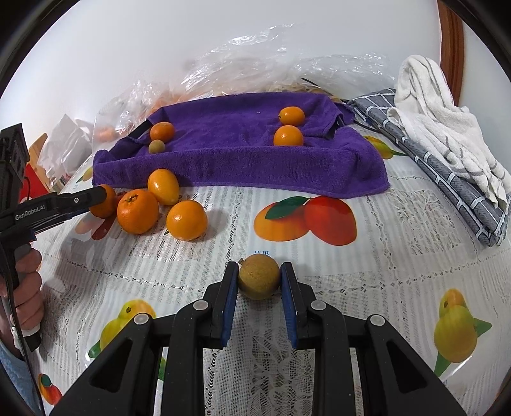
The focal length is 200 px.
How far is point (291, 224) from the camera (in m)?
0.15
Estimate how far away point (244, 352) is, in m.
0.10
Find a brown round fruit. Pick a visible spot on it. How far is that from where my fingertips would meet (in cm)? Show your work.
Where the fingertips would meet: at (261, 272), depth ≈ 12.9 cm
Brown round fruit: at (259, 277), depth ≈ 10.1 cm
Forward = object depth − fingertip depth = 10.1 − 12.9 = -2.8 cm
Right of the fingertips ≈ -0.1 cm
Down from the fingertips ≈ -0.5 cm
Total distance = √(forward² + right² + down²) = √((-2.8)² + (-0.1)² + (-0.5)²) = 2.8 cm
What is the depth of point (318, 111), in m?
0.27
